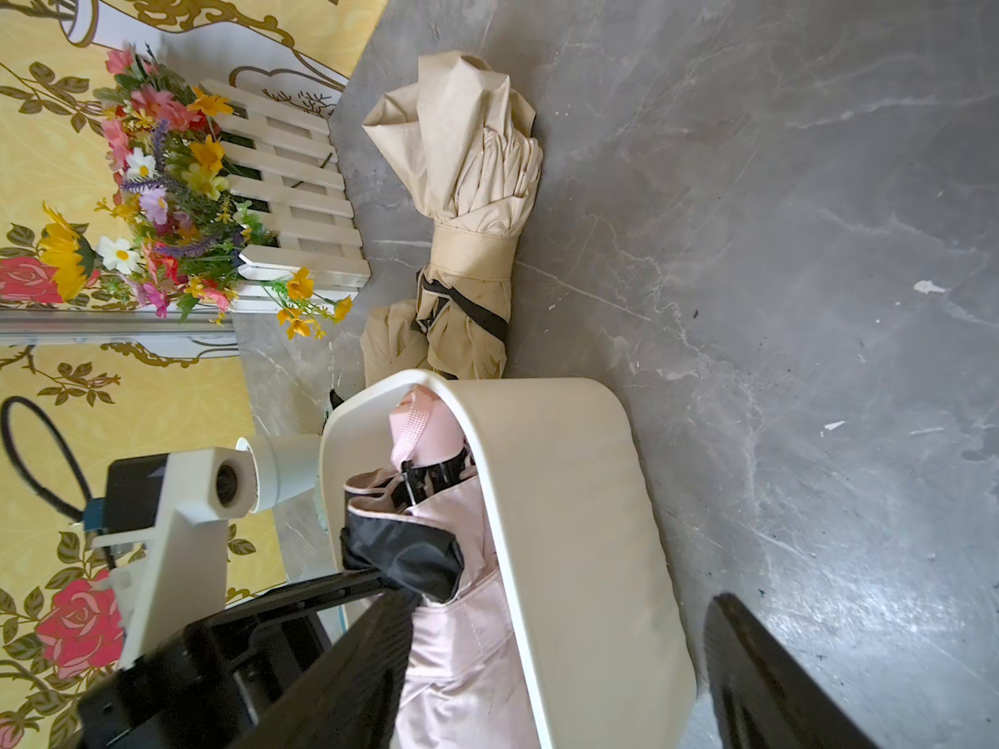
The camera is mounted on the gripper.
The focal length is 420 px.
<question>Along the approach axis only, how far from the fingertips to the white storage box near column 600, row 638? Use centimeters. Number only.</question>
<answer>5.9</answer>
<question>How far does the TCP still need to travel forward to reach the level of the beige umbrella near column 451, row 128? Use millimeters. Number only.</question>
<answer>222</answer>
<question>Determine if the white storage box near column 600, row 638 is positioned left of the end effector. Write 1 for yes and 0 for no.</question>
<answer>0</answer>
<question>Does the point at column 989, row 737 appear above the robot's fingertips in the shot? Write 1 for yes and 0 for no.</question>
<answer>0</answer>
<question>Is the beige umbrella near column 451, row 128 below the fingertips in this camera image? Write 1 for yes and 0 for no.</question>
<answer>0</answer>
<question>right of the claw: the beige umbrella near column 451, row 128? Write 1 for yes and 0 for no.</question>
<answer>0</answer>
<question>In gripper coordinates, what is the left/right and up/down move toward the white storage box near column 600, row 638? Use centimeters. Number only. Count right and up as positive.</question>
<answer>(2.3, -9.7)</answer>
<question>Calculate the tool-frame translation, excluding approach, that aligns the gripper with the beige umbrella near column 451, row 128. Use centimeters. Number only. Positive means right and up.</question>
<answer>(-6.0, 9.9)</answer>
